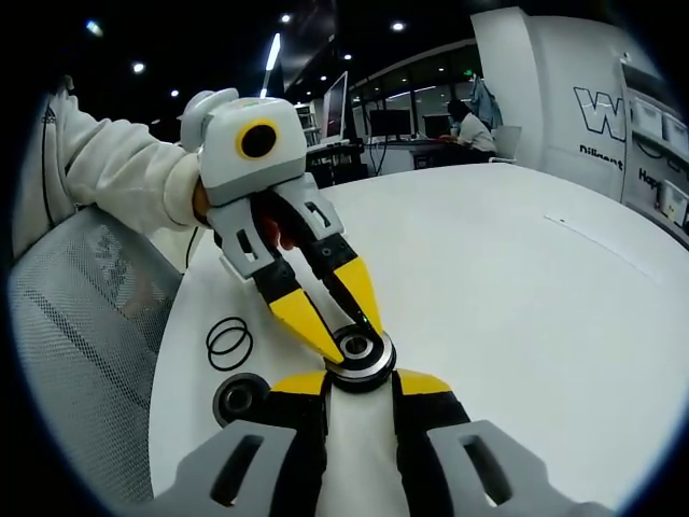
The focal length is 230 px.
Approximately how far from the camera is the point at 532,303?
0.486 feet

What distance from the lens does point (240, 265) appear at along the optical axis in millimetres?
120

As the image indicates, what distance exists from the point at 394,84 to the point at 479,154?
300.6 centimetres

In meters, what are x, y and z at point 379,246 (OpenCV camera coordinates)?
(0.030, -0.021, 0.264)

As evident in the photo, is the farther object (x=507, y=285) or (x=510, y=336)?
(x=507, y=285)

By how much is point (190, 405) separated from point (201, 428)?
24 millimetres

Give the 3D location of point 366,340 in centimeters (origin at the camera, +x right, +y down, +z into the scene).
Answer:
(0.7, 4.4, 12.6)

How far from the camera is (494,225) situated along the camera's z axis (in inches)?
10.85

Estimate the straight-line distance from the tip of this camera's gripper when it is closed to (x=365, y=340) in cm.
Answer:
1.8

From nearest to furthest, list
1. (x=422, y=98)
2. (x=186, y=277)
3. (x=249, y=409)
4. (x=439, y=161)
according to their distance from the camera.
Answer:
(x=249, y=409) → (x=186, y=277) → (x=439, y=161) → (x=422, y=98)

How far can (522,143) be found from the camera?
147.9 centimetres

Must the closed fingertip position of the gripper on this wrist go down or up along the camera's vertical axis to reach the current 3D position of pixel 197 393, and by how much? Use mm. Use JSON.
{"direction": "down", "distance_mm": 33}

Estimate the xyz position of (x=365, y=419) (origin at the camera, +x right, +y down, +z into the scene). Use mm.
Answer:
(6, 84, 103)

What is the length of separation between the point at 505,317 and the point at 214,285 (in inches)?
11.93

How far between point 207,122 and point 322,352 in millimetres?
151

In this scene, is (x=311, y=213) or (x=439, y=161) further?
(x=439, y=161)

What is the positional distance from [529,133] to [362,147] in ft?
6.276

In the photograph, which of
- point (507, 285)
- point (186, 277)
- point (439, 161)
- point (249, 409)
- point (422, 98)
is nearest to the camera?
point (249, 409)

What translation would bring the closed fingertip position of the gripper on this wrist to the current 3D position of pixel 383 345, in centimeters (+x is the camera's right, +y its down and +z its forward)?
(1.3, -1.6, -0.3)

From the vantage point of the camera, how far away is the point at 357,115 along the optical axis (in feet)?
12.675

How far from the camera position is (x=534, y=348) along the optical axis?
0.114m

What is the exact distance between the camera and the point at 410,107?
3.298m

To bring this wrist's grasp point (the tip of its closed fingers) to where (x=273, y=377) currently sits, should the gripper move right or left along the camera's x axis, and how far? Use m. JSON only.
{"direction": "left", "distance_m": 0.057}

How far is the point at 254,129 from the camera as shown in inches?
4.12

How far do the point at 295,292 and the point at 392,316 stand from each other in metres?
0.082

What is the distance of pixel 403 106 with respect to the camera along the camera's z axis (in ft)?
11.159

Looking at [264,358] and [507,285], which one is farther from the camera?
[507,285]
